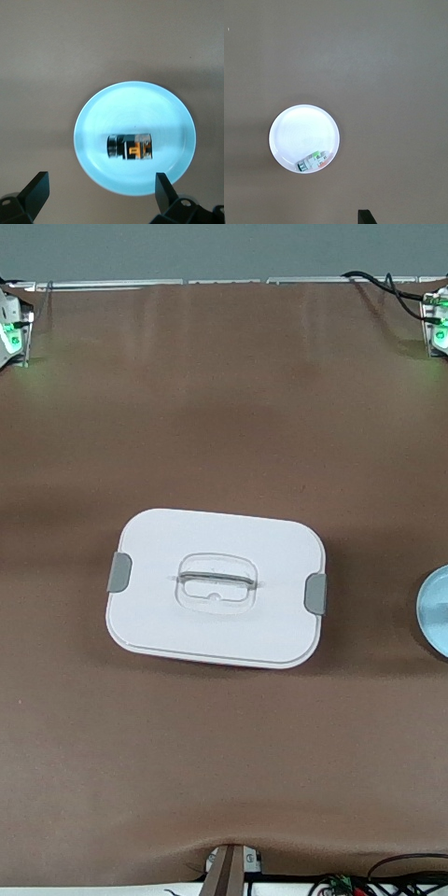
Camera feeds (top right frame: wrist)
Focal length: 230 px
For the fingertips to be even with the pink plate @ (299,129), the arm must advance 44 centimeters.
